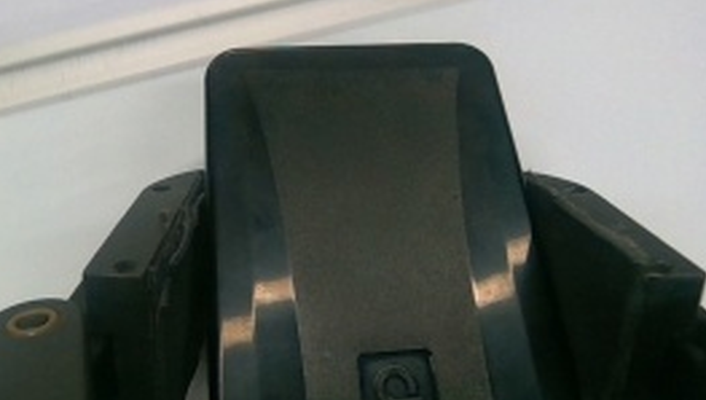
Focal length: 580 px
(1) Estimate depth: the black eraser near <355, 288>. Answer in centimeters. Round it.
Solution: around 8 centimeters
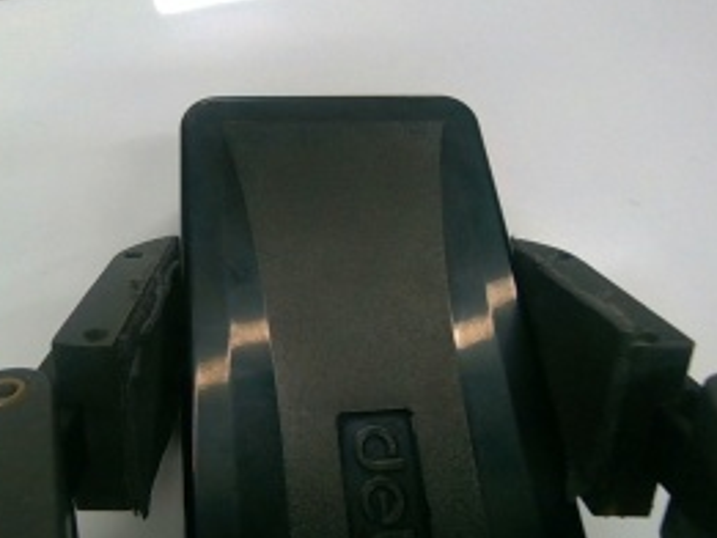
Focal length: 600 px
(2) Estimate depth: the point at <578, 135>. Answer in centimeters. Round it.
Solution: around 15 centimeters
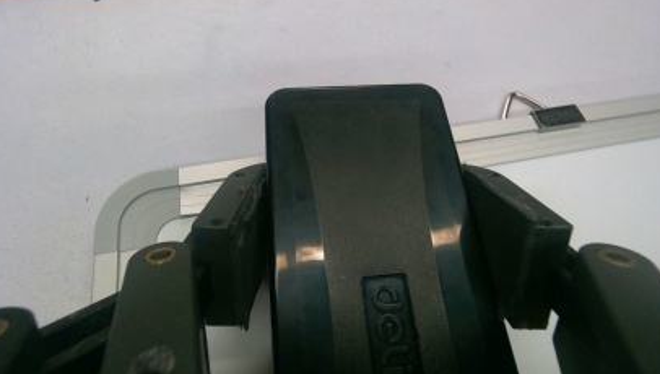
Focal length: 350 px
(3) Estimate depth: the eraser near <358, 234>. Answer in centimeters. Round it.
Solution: around 7 centimeters
